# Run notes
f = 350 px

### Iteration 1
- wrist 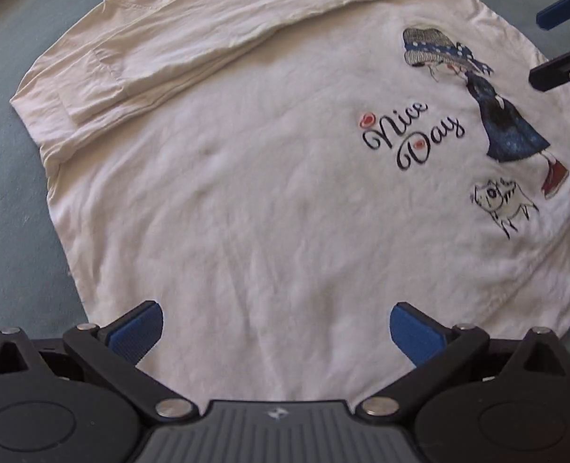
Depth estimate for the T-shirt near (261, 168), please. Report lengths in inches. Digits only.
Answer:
9

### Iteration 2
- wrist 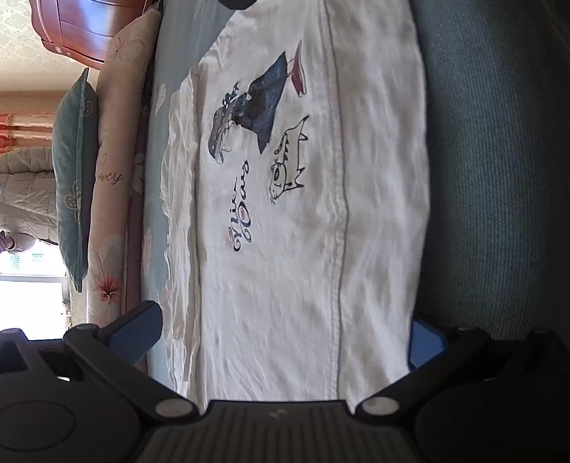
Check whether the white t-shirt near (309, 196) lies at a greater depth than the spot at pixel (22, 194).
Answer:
no
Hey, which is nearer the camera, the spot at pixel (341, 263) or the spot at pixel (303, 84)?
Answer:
spot at pixel (341, 263)

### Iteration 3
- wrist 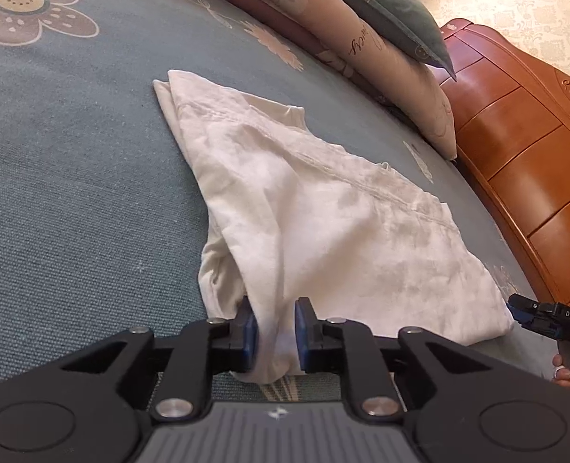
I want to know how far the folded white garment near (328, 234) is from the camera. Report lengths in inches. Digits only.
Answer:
9
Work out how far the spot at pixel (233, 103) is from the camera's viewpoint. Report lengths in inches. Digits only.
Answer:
11

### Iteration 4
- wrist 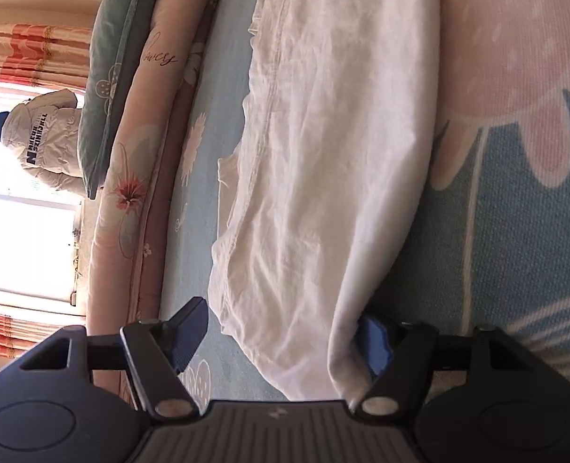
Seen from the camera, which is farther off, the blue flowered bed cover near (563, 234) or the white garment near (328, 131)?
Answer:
white garment

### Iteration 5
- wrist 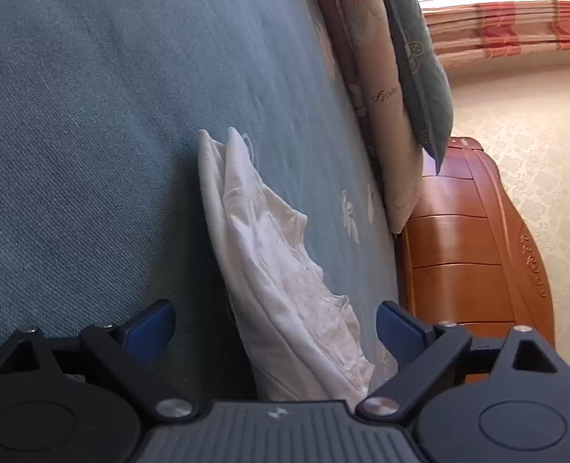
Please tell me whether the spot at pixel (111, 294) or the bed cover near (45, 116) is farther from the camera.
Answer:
spot at pixel (111, 294)
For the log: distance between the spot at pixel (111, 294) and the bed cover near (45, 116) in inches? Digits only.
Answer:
3
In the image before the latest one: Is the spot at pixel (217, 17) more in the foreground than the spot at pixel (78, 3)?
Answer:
yes
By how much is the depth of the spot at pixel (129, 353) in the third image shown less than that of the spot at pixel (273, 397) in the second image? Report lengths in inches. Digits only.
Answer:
6
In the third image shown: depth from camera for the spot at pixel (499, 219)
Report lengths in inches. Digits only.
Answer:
40
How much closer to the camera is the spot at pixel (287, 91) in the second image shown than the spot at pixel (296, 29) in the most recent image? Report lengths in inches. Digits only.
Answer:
10
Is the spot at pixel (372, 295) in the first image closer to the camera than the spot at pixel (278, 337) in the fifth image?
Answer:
no
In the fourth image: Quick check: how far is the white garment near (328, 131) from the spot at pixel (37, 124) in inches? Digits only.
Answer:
68
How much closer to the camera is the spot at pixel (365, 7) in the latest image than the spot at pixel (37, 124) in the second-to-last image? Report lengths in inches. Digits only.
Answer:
24
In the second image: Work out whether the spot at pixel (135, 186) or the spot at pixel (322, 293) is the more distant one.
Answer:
spot at pixel (135, 186)
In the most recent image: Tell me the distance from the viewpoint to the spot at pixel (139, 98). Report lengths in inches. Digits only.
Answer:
6
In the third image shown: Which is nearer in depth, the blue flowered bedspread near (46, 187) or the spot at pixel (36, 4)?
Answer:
blue flowered bedspread near (46, 187)
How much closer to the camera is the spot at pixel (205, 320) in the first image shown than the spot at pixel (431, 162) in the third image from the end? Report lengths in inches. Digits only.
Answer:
26
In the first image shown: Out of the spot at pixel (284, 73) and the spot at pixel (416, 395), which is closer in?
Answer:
spot at pixel (416, 395)
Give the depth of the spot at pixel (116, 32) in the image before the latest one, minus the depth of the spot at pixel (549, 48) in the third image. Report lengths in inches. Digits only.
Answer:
-13
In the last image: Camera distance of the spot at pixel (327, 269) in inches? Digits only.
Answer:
17
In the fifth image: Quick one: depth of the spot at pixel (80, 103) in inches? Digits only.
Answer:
5
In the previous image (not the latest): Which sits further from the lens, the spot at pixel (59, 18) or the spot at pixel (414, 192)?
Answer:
spot at pixel (59, 18)
